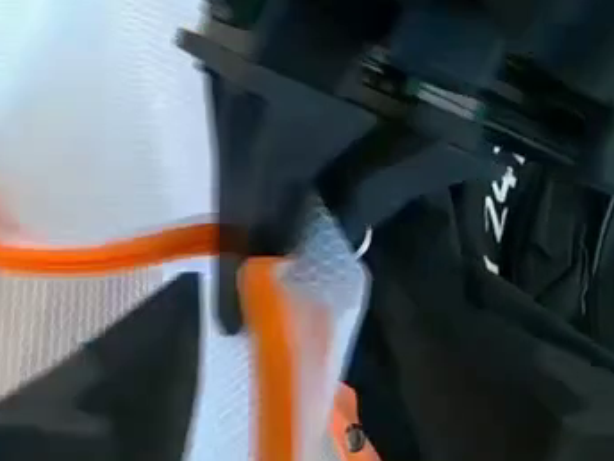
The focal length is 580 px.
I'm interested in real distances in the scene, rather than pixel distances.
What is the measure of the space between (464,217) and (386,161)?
210 mm

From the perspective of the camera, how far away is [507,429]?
7.2 cm

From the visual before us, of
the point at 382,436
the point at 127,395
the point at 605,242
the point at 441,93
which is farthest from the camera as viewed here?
the point at 605,242

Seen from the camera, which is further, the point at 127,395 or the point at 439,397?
the point at 439,397

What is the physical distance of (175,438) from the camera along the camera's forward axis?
8.1cm

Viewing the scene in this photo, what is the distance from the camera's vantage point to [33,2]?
0.202m

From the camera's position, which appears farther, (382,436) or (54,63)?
(382,436)

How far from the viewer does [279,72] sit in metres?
0.114

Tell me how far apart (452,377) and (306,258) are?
69 mm

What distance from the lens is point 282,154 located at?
13.2 cm

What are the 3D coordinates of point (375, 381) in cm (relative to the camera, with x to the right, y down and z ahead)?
(3.3, 7.5, 29.8)

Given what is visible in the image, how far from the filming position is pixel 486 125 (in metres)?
0.137

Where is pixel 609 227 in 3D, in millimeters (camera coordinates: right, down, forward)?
(205, -3, 417)

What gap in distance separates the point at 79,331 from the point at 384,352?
0.509 ft

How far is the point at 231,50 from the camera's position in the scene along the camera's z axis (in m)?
0.116

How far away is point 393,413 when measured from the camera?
30.0cm

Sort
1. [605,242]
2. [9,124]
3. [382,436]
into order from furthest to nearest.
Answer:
1. [605,242]
2. [382,436]
3. [9,124]

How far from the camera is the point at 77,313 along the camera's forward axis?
0.204m

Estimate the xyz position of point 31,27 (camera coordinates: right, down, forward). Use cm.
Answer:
(-10.1, -7.4, 19.9)

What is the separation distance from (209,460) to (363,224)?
0.121 m

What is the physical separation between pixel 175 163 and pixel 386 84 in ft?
0.425

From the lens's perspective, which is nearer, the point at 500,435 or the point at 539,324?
the point at 500,435
